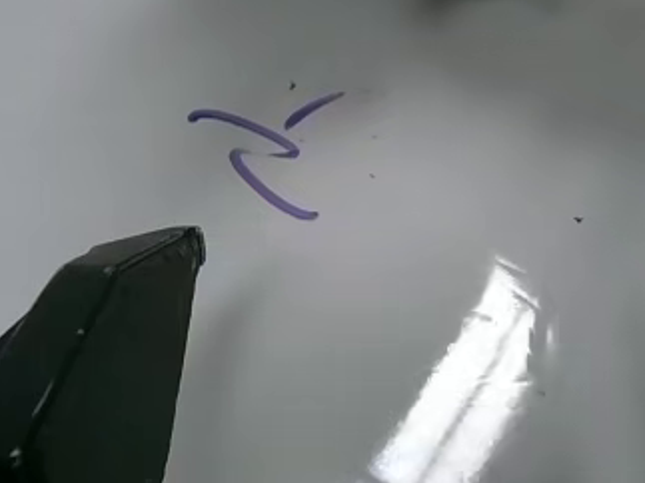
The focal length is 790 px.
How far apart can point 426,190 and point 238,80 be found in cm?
5.0

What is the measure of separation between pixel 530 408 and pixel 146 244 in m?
0.082

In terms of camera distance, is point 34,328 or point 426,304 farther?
point 426,304

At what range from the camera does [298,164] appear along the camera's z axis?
0.557ft

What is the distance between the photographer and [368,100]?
180 millimetres

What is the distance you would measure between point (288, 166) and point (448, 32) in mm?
58

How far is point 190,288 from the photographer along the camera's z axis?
105 mm

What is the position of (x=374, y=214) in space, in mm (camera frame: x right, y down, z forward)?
(11, -6, 165)

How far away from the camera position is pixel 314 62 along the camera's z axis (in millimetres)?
185

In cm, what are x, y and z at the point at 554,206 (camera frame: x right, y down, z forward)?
(5.1, -0.8, 16.9)

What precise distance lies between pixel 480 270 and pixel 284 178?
0.148 feet

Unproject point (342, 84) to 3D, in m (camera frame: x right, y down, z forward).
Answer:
(0.005, -0.037, 0.182)

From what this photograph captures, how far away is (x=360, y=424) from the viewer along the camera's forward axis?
14.0cm

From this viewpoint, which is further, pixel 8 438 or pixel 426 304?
pixel 426 304

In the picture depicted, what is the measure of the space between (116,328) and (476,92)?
128 mm

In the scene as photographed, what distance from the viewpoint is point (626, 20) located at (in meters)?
0.199

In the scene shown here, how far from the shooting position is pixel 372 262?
6.25 inches

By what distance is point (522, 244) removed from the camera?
164 millimetres

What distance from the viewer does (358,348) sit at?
148 mm

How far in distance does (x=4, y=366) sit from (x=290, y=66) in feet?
0.413

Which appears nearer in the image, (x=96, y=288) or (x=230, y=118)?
(x=96, y=288)
